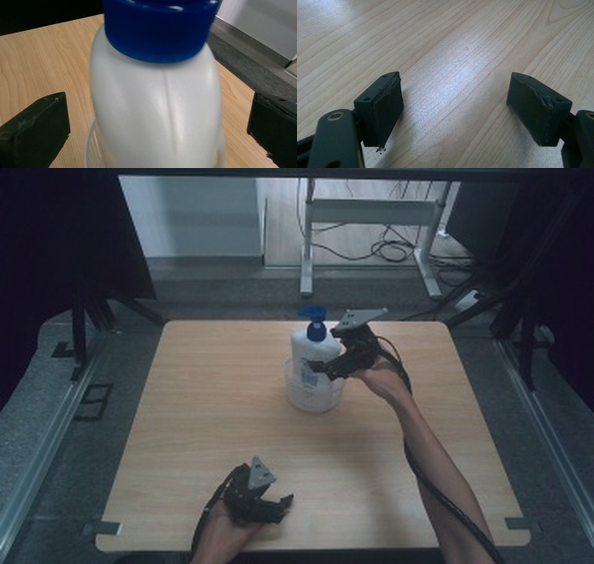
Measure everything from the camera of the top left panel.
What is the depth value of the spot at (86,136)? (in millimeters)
Maybe 250 millimeters.
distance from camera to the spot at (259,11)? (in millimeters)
About 1323 millimeters from the camera.
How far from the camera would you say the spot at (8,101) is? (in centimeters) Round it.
Estimated at 28 centimeters.
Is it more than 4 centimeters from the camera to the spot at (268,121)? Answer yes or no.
Yes.
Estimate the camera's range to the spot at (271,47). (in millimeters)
Estimated at 1345 millimeters.
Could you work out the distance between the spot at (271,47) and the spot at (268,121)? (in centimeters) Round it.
About 155 centimeters, straight-line.
